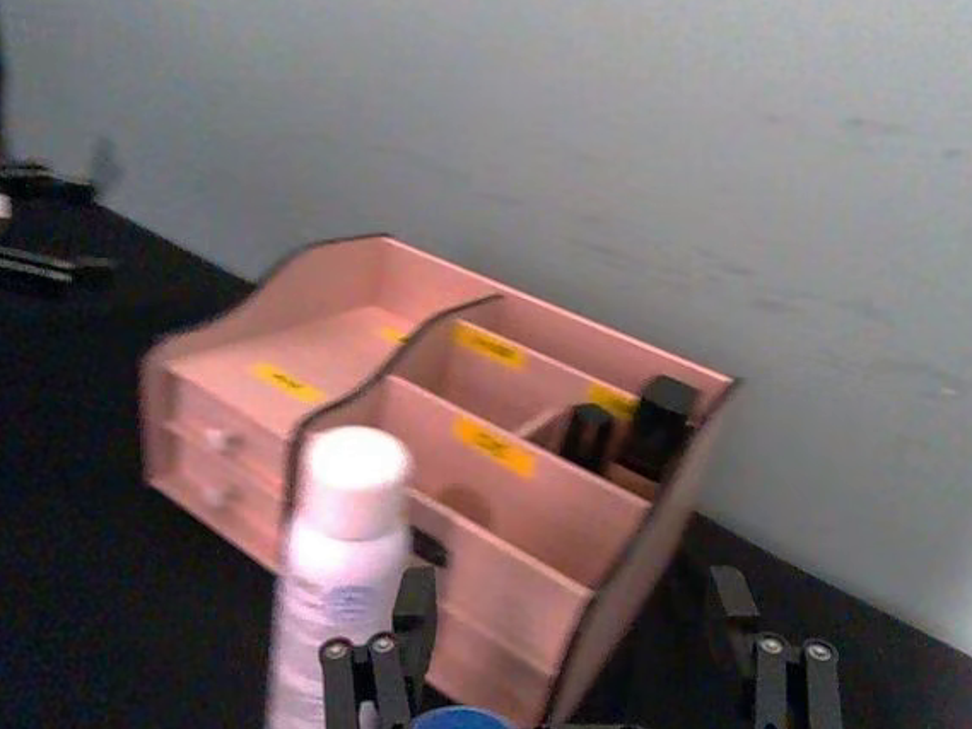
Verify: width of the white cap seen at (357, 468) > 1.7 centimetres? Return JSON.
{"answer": true}
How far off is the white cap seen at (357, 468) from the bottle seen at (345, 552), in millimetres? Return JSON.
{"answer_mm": 30}
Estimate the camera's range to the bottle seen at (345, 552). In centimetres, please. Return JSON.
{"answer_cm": 22.7}
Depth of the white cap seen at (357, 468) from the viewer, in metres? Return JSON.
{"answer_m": 0.222}
